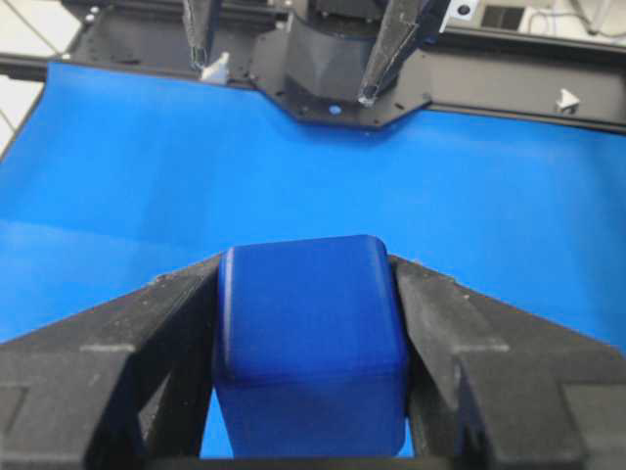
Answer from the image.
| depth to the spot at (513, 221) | 0.589 meters |
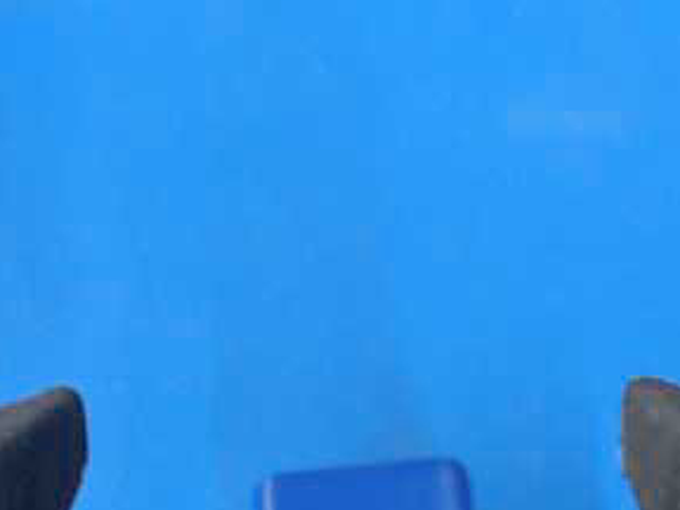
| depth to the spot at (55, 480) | 0.146 meters |
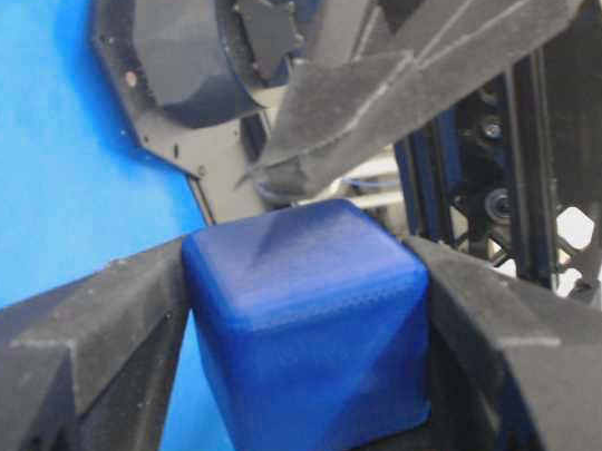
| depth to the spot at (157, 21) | 0.522 meters |
